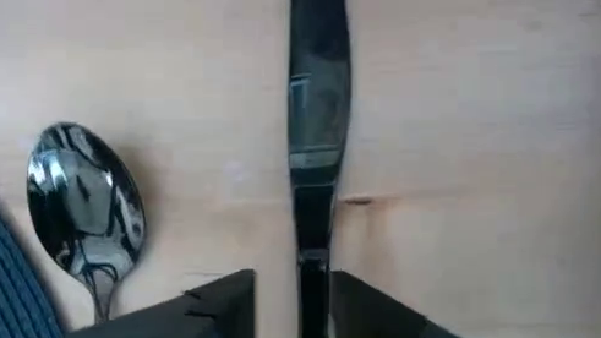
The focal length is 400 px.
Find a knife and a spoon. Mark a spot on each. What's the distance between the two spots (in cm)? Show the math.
Knife: pixel (317, 147), depth ≈ 12.2 cm
Spoon: pixel (87, 221), depth ≈ 12.6 cm
Offset in the image plane ≈ 7.5 cm
Depth offset = 12.6 − 12.2 = 0.4 cm
Straight-line distance = √(offset in the image plane² + depth offset²) = √(7.5² + 0.4²) = 7.5 cm
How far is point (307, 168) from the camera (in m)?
0.124
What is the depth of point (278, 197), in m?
0.129
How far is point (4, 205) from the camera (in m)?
0.142
